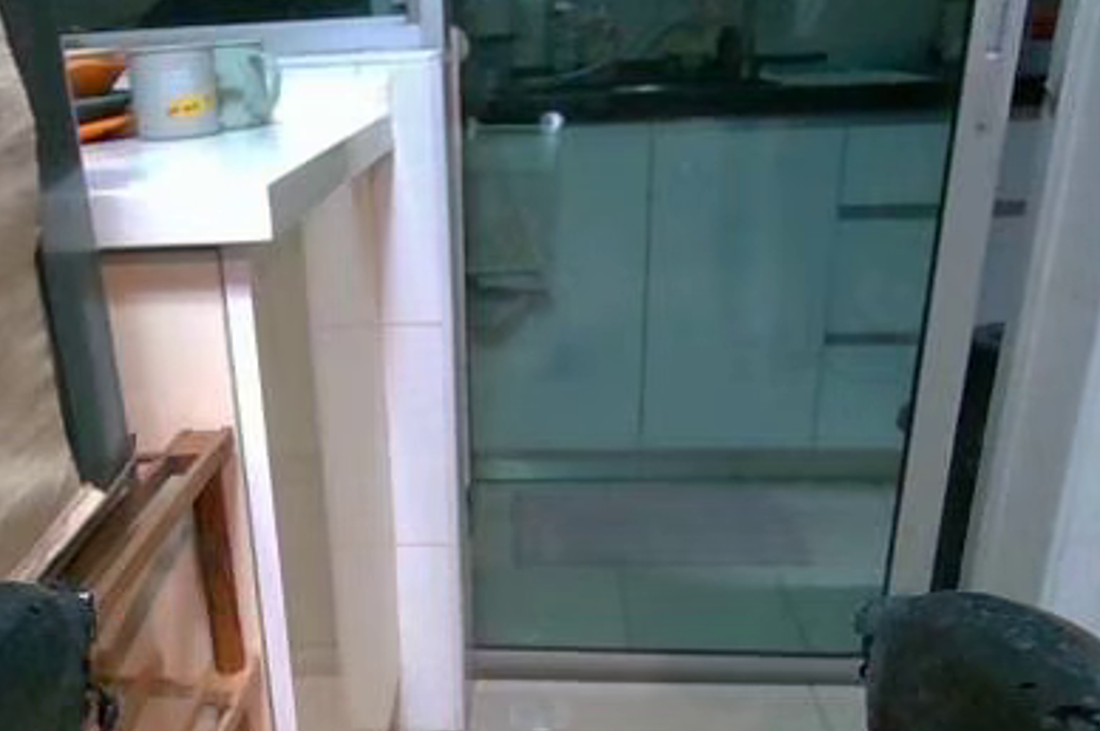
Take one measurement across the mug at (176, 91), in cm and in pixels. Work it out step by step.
True span ≈ 6.9 cm
Endpoints: (133, 95), (215, 89)
Span in the image = √((215 − 133)² + (95 − 89)²) = 82 px
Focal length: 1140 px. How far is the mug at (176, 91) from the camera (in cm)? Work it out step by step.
Distance from the camera = focal length × true span / span in the image = 1140 × 6.9 / 82 = 95.9 cm
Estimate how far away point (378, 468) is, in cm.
112.4
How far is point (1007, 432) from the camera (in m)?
1.173
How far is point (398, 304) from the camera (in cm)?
113.1
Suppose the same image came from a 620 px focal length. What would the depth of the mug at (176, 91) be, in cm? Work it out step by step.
Distance from the camera = focal length × true span / span in the image = 620 × 6.9 / 82 = 52.2 cm
